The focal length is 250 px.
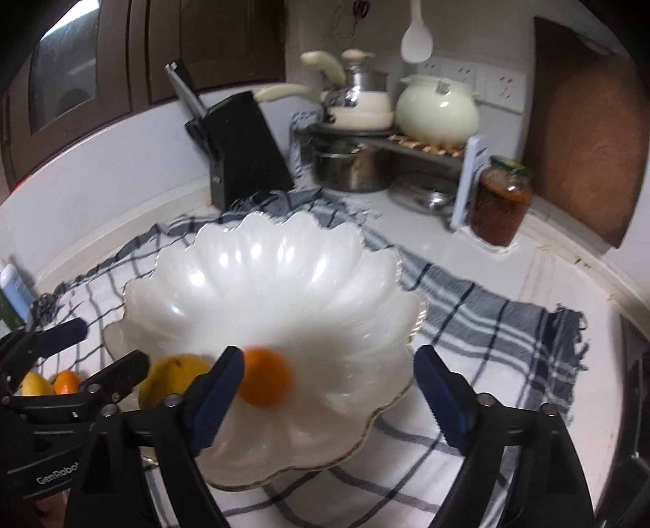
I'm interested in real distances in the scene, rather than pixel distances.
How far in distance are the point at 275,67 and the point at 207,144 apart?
0.344 meters

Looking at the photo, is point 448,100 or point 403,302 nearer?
point 403,302

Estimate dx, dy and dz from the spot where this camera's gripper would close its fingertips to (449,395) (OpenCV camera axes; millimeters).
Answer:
(39, 2, -59)

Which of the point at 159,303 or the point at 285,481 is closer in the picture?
the point at 285,481

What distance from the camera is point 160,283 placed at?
237 mm

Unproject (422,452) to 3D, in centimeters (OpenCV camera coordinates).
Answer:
(7.4, 13.7, 15.3)

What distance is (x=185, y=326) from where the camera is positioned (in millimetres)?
240

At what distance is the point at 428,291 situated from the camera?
27.2 centimetres

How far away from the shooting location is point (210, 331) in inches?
9.63

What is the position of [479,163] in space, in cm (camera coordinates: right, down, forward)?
(23.7, -18.3, 31.2)

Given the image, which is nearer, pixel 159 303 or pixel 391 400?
pixel 391 400

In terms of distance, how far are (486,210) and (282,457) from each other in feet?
1.395

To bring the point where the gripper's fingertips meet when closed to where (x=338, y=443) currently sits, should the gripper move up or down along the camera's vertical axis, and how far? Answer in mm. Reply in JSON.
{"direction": "down", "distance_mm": 58}

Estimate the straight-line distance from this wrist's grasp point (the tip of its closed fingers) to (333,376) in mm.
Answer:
88

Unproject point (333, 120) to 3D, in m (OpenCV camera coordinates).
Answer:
(0.010, -0.313, 0.420)

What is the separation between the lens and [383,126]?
427 mm

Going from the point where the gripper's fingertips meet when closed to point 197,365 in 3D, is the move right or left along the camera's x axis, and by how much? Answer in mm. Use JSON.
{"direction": "left", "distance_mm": 101}

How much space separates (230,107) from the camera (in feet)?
1.082

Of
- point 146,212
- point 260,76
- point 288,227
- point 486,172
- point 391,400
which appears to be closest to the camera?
point 391,400

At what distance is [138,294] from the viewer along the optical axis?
209mm

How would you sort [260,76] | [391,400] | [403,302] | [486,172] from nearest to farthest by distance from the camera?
[391,400]
[403,302]
[486,172]
[260,76]

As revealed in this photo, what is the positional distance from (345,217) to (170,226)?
317mm

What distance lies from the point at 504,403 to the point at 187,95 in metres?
0.575

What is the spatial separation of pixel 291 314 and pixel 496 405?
0.222 metres

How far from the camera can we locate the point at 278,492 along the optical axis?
0.439 feet

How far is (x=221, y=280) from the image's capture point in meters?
0.284

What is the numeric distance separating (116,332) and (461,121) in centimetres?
54.5
